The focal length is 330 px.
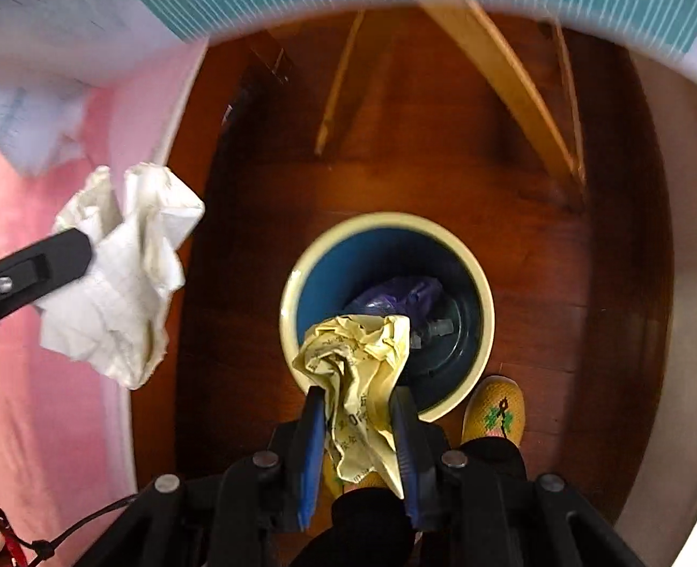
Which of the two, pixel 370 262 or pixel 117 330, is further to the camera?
pixel 370 262

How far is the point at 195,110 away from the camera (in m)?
0.512

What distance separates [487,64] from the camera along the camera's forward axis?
239 mm

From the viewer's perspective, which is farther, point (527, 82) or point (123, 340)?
point (527, 82)

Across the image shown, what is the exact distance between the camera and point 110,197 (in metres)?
0.103

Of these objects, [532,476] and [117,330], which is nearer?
[117,330]

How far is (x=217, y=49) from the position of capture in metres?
0.513

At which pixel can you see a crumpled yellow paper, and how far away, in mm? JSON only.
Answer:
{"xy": [357, 365], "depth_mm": 117}

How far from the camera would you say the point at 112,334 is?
0.344 ft

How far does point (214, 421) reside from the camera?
2.285ft

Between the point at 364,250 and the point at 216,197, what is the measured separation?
517 millimetres

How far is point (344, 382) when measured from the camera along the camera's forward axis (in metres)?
0.117

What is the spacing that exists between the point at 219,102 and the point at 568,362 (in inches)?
33.20

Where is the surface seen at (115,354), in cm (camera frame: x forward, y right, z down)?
(10.9, -9.8, 2.7)

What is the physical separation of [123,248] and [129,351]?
44 mm

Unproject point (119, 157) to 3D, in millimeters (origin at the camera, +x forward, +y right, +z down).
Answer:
(374, -339, -194)

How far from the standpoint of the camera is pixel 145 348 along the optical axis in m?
0.116

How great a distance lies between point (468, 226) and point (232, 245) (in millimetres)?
512

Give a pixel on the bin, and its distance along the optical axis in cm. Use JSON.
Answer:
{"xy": [298, 284], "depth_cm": 39.0}

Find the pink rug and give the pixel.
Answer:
[62,397]
